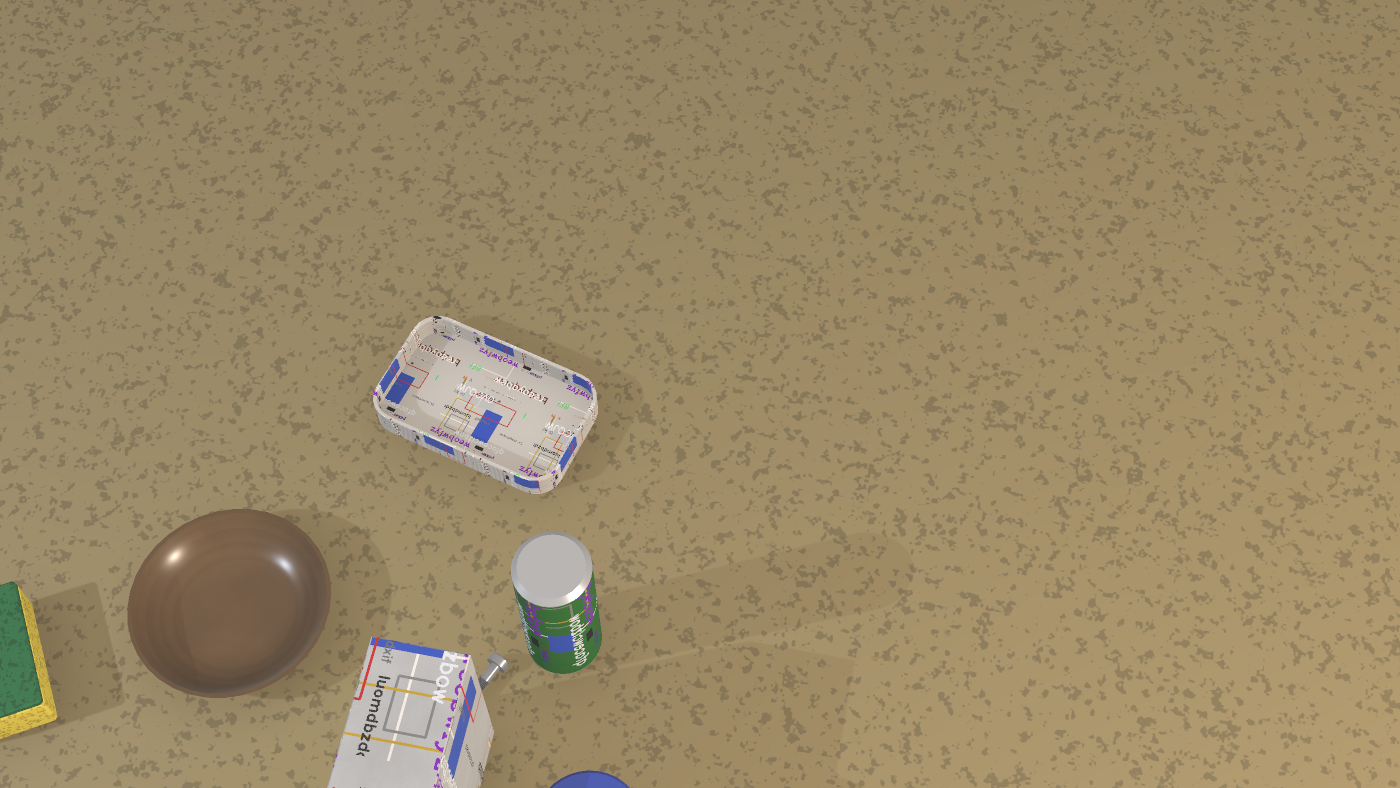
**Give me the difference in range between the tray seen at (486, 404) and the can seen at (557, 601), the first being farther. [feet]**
0.7

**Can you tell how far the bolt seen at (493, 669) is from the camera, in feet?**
4.4

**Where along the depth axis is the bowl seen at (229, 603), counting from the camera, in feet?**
4.5

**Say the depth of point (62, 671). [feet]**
4.5

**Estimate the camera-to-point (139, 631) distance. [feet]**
4.4

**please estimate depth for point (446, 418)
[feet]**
4.8

